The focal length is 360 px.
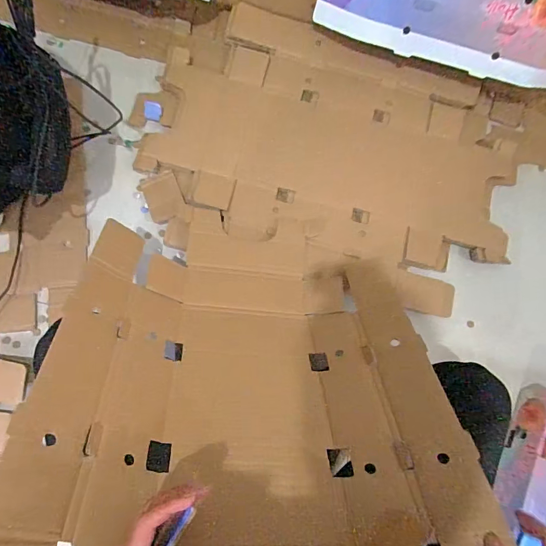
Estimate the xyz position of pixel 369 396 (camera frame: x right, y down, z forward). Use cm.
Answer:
(15.3, 20.2, 56.8)

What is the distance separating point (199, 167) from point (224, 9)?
0.389 meters

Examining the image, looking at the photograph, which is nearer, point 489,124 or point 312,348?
point 312,348

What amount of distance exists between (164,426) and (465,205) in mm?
794

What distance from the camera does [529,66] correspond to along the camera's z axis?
2.804 ft

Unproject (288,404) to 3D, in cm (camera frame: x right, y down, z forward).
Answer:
(2.3, 21.7, 56.6)

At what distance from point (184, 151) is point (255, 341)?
17.95 inches

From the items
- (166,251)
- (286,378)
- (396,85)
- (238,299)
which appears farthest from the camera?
(396,85)

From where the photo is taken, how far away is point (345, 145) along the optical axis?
869mm

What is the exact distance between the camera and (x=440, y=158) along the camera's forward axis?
90.1 cm

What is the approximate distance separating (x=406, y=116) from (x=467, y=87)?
5.67 inches

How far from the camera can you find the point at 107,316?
0.530 m

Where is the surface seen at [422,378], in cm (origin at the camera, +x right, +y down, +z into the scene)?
(23.3, 17.1, 57.0)

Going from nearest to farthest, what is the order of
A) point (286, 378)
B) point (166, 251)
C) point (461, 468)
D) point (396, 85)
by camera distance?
point (461, 468), point (286, 378), point (166, 251), point (396, 85)

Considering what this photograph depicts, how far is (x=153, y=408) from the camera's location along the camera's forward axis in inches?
18.85

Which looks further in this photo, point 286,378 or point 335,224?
point 335,224

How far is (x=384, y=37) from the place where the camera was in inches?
32.94

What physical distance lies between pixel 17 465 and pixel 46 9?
39.40 inches

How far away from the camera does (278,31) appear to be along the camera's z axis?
2.958 ft

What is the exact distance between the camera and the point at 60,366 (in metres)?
0.422

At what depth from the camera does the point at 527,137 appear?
3.262 ft

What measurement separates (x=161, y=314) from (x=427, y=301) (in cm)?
58.0

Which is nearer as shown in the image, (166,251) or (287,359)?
(287,359)
